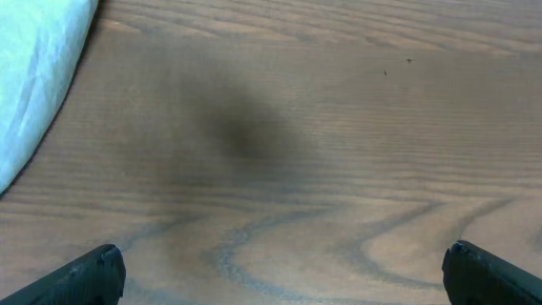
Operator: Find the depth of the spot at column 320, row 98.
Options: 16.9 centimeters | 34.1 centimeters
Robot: 34.1 centimeters
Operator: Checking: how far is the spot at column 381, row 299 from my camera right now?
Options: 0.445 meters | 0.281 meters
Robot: 0.281 meters
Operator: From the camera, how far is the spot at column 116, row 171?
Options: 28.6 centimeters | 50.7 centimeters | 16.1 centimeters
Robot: 28.6 centimeters
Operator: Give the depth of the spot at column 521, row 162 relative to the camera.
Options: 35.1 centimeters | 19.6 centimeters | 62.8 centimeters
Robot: 35.1 centimeters
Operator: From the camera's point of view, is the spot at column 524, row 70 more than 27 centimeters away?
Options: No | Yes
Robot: Yes
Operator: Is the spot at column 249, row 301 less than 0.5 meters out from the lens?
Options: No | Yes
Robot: Yes
